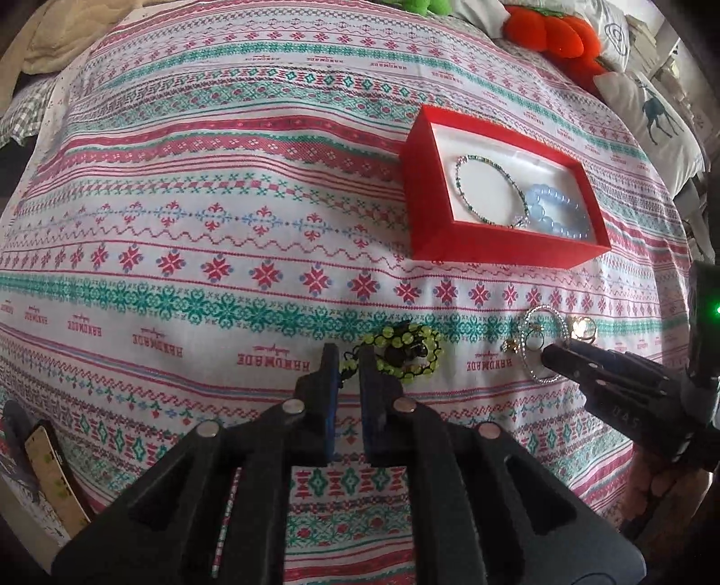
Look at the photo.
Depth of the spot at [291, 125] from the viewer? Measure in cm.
Estimated at 18.4cm.
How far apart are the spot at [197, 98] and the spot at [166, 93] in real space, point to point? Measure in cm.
Best guess: 4.5cm.
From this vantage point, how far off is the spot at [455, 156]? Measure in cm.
It's roughly 16.7cm from the lens.
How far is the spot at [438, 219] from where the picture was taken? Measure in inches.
About 5.6in.
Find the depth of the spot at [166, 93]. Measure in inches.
Approximately 6.9in.
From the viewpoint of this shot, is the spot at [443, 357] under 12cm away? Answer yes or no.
no
